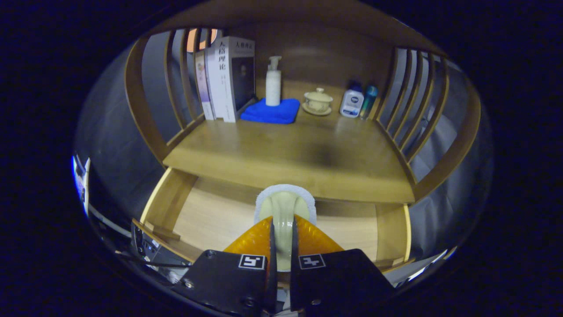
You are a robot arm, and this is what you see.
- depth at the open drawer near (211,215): 26cm
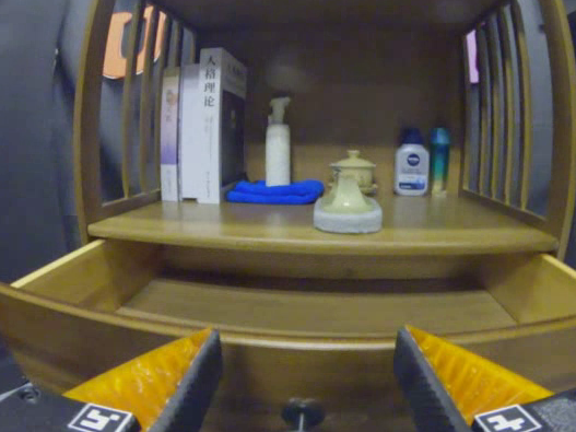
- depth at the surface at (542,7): 25cm
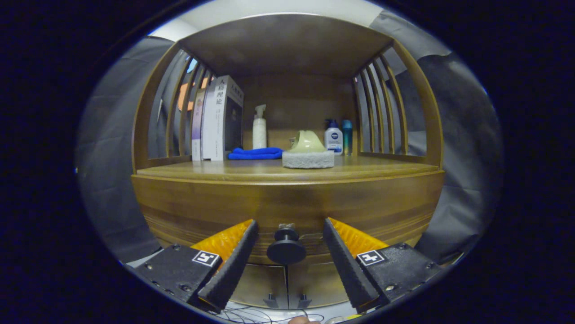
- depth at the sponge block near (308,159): 17cm
